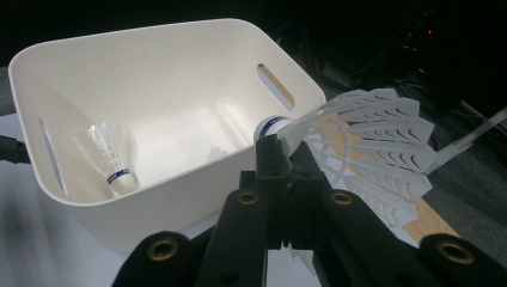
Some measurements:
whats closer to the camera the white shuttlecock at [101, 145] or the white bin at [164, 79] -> white shuttlecock
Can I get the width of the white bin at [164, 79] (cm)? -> 25.6
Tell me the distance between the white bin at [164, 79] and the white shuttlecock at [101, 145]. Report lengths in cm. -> 11.5
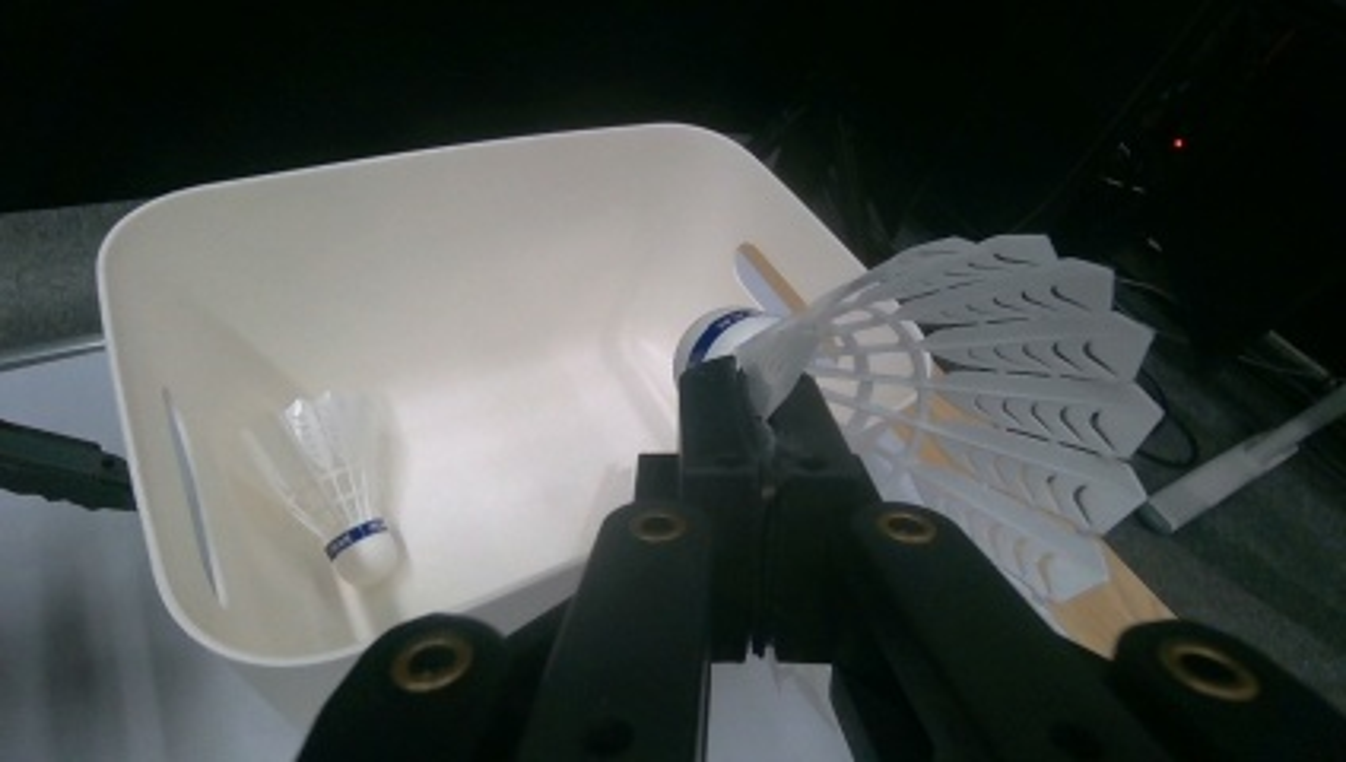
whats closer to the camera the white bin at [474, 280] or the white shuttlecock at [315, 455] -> white shuttlecock
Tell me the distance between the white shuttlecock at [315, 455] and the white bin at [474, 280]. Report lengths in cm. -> 10.9
